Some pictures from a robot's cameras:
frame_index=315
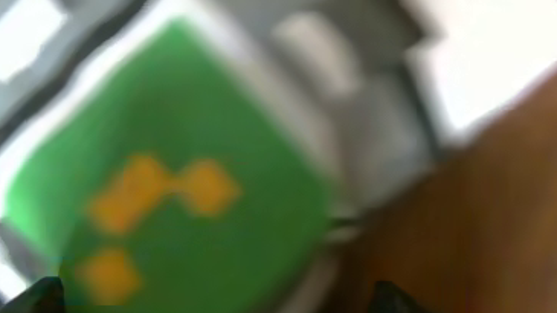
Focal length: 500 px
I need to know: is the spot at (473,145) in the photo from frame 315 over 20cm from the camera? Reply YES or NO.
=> NO
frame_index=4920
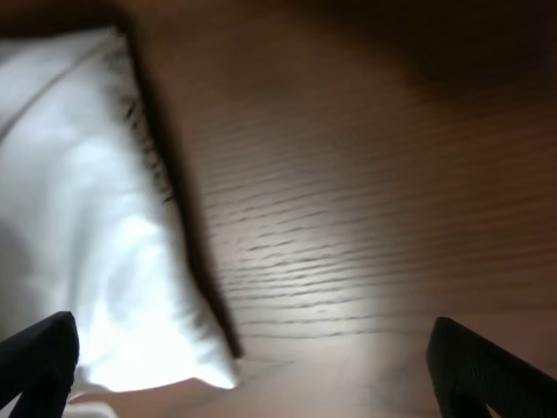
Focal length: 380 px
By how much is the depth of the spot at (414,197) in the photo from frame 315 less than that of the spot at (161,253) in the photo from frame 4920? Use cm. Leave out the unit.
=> 5.7
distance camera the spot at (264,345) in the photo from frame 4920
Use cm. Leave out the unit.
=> 20.7
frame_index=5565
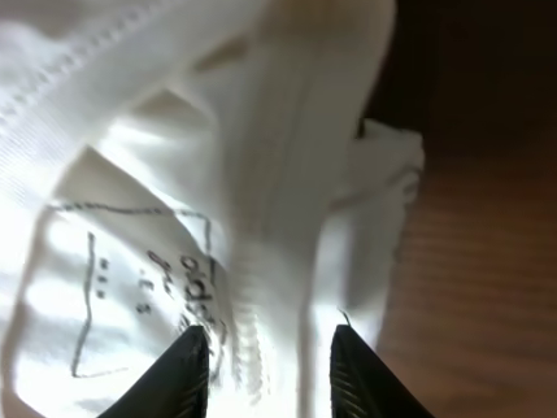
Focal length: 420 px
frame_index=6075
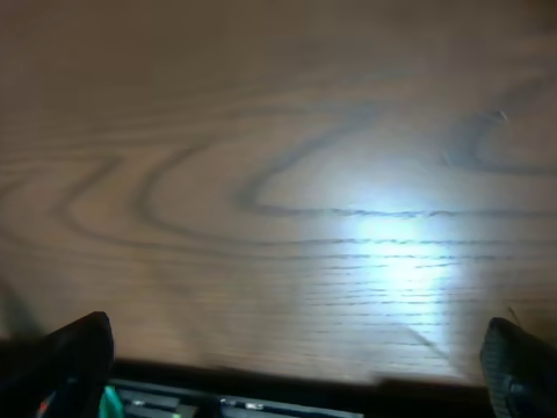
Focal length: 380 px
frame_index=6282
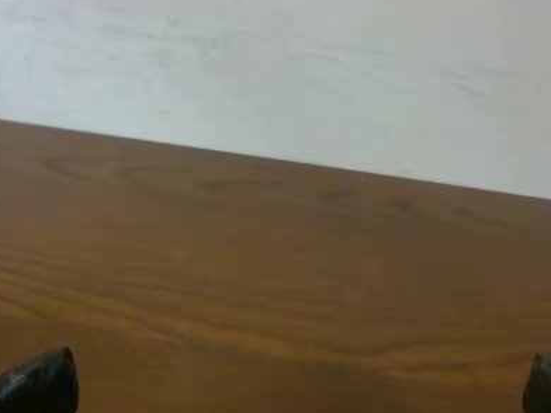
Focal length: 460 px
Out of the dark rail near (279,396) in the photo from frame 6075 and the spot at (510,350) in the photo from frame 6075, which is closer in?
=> spot at (510,350) in the photo from frame 6075
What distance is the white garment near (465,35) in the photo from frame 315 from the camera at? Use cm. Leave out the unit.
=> 9.7
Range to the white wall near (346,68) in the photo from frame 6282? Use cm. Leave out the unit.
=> 55.8
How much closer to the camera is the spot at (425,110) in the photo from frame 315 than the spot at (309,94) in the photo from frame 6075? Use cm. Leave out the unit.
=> 11.9
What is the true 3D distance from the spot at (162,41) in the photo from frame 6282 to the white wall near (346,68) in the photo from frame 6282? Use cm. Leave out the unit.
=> 23.0
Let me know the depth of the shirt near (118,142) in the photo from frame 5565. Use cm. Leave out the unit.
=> 8.8
